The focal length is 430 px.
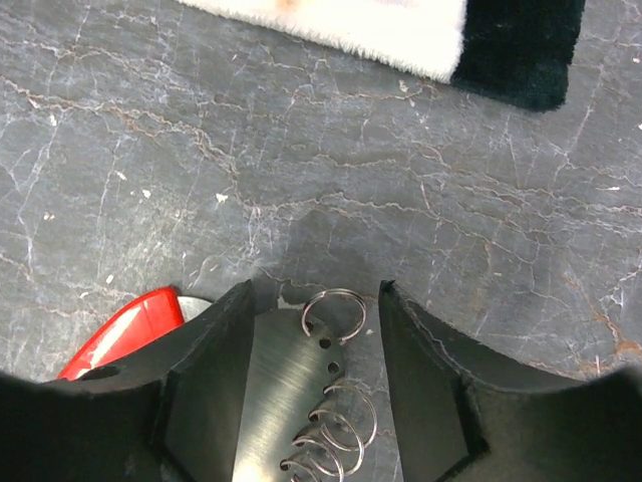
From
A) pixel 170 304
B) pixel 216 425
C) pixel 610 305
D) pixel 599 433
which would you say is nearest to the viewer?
pixel 599 433

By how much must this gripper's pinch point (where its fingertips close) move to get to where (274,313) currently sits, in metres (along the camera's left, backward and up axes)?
(0.015, -0.006, -0.009)

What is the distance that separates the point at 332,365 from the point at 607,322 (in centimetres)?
10.9

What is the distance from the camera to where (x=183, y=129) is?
0.505 feet

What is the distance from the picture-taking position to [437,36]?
0.146 metres

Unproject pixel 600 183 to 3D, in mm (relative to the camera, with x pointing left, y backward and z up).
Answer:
(-109, -168, 22)

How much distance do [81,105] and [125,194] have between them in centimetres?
3.4

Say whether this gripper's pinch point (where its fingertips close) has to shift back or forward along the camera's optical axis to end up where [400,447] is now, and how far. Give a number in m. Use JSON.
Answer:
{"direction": "back", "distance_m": 0.039}

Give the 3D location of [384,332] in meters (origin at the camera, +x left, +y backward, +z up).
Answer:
(-0.020, -0.135, -0.029)

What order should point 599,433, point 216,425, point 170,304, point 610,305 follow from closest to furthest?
1. point 599,433
2. point 216,425
3. point 170,304
4. point 610,305

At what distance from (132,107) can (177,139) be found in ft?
0.061

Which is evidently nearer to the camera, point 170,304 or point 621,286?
point 170,304

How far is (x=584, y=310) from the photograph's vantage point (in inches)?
6.58

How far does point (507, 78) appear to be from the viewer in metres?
0.150

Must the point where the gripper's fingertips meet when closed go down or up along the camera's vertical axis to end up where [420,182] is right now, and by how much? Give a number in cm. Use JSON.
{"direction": "up", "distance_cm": 3.9}

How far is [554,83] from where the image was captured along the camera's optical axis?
152 mm

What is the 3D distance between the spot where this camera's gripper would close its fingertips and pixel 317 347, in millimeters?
23

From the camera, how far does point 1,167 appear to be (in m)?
0.148

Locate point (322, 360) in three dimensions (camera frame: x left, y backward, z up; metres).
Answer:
(-0.001, -0.157, -0.044)

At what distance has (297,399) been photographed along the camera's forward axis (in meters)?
0.157

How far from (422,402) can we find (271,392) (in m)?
0.083

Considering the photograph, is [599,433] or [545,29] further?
[545,29]

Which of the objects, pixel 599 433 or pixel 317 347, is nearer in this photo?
pixel 599 433

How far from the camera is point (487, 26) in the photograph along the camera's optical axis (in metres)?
0.148

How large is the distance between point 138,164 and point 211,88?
37mm

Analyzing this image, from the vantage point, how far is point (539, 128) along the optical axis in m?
0.166

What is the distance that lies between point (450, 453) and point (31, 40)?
17.8cm
